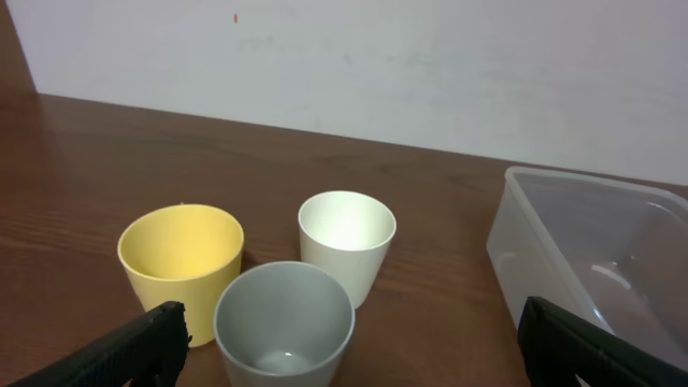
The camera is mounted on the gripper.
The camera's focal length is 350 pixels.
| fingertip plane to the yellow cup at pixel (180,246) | 15.3cm. |
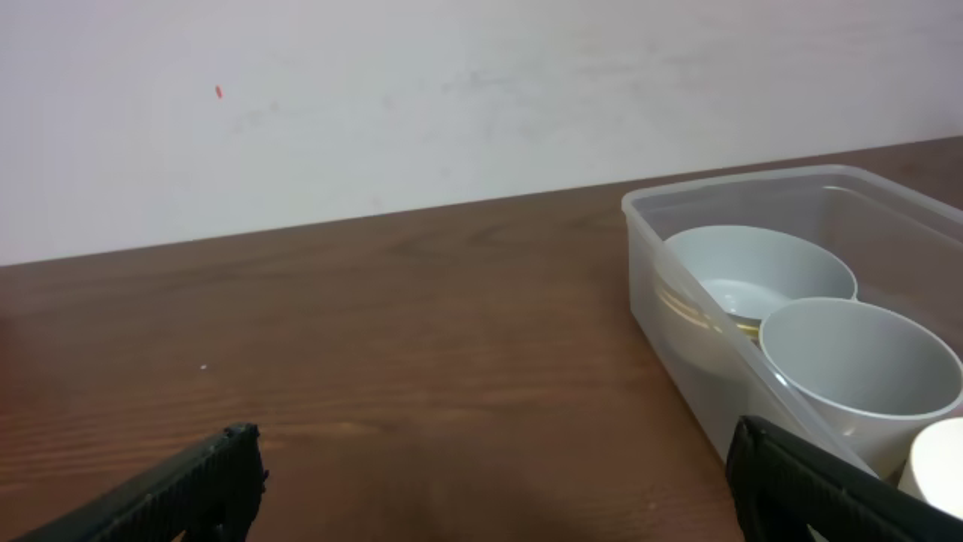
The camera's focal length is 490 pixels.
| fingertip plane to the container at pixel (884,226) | 23.5cm. |
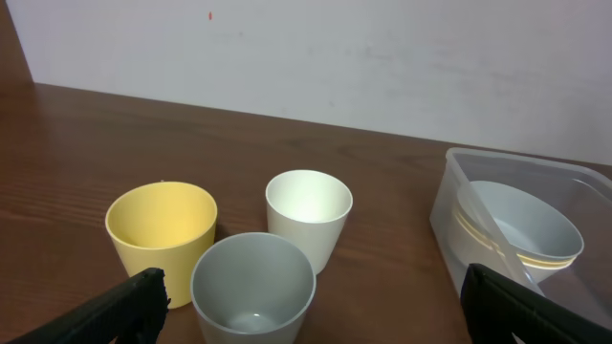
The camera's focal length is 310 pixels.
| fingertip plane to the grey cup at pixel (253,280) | 11.0cm. |
